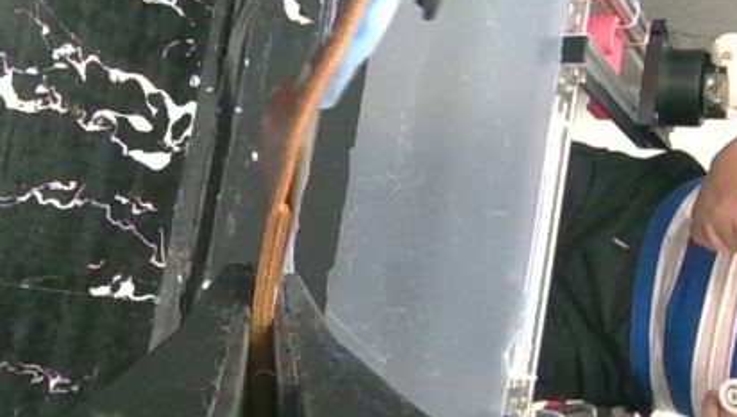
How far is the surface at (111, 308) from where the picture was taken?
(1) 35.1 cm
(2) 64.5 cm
1
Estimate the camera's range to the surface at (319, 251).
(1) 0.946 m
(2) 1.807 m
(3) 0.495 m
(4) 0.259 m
3
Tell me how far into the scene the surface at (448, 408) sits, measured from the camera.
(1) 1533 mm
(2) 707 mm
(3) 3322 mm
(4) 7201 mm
2
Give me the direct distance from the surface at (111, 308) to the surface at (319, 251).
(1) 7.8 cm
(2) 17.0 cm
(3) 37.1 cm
2
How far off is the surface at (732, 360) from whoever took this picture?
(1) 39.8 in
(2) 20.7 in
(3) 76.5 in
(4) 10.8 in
1
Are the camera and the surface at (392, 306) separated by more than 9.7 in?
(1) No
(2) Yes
2
